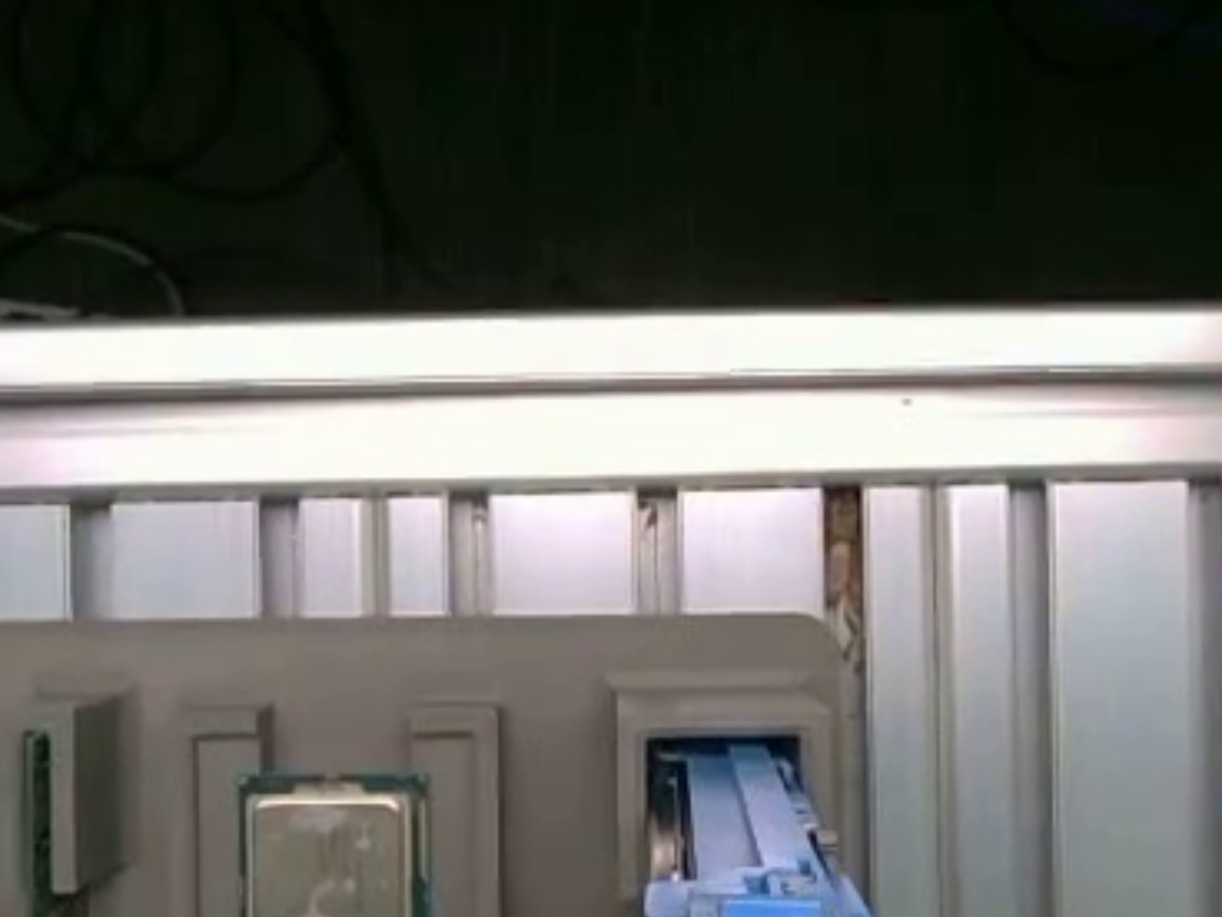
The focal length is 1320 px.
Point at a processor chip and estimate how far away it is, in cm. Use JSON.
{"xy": [333, 852], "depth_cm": 25.6}
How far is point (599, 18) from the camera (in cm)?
110.9
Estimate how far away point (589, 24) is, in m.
1.11
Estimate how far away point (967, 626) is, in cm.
28.3
